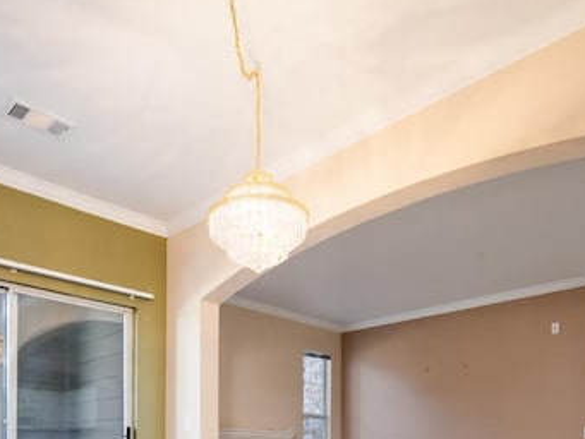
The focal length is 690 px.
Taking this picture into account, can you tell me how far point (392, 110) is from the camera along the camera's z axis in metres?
4.34

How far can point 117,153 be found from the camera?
4.84 m

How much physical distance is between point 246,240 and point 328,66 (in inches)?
43.9

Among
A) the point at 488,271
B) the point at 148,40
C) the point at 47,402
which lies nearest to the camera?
the point at 148,40

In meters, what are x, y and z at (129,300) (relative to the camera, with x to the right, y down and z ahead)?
(-1.40, 0.70, 5.89)

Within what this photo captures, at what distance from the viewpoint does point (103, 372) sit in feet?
18.8

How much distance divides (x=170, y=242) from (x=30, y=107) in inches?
91.8

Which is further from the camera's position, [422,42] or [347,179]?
[347,179]

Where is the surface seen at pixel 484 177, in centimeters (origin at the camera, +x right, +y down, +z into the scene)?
(110, -24, 400)

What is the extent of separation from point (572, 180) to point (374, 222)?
1653mm

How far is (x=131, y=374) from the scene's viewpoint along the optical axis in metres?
5.81

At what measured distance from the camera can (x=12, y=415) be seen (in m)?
4.91

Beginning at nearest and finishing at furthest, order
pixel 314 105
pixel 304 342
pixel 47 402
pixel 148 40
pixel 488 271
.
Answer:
pixel 148 40 → pixel 314 105 → pixel 47 402 → pixel 488 271 → pixel 304 342

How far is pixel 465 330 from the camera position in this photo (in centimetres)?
922

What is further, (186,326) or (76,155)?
(186,326)

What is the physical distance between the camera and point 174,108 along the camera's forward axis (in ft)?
13.9

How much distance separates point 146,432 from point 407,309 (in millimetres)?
4911

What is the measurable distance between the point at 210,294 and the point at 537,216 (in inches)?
114

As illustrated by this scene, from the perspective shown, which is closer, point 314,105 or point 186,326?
point 314,105

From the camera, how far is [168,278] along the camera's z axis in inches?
245

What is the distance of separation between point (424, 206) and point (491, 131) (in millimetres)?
1924

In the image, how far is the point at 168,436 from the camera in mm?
5887

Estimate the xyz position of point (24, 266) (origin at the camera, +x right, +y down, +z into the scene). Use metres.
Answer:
(-2.00, 0.35, 5.10)
